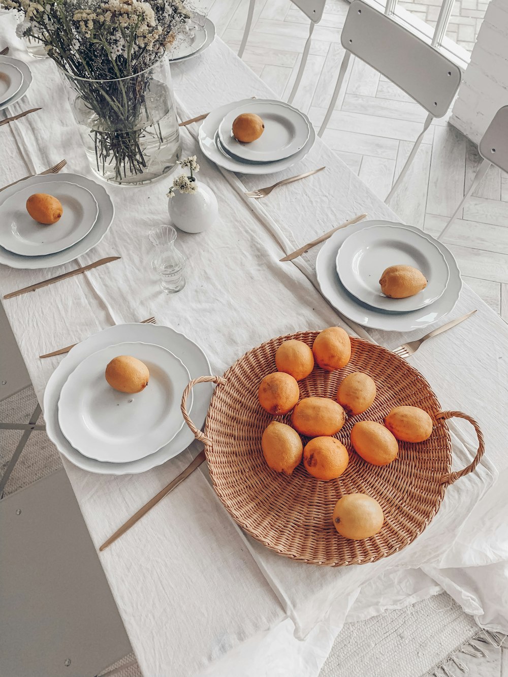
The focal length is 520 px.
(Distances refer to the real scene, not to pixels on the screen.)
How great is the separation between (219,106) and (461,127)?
5.16ft

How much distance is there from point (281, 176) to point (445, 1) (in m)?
2.07

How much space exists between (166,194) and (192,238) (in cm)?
11

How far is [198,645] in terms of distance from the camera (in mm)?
591

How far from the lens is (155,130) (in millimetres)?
1015

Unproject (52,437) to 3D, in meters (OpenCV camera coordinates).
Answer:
(-0.29, 0.14, 0.73)

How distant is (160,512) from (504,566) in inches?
34.8

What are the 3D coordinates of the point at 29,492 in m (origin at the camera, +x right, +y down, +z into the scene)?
(-0.45, 0.31, 1.04)

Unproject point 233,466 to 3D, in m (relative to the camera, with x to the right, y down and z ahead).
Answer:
(-0.03, 0.17, 0.69)

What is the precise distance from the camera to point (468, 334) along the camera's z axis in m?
0.84

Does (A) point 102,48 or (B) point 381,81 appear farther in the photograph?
(B) point 381,81

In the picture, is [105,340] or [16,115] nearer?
[105,340]

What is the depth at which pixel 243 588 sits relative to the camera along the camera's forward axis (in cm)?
62

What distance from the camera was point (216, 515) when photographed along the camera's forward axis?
0.68 meters

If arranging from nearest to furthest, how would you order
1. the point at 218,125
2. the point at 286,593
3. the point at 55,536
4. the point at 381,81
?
1. the point at 286,593
2. the point at 55,536
3. the point at 218,125
4. the point at 381,81

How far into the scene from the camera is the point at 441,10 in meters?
2.55

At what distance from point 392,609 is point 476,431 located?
0.79 m

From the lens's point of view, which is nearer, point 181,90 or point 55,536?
point 55,536

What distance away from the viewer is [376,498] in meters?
0.66

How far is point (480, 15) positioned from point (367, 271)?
3020 millimetres

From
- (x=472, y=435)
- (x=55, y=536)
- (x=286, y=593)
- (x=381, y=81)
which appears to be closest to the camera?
(x=286, y=593)

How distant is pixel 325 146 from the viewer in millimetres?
1158

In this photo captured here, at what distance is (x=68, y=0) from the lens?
2.66 ft
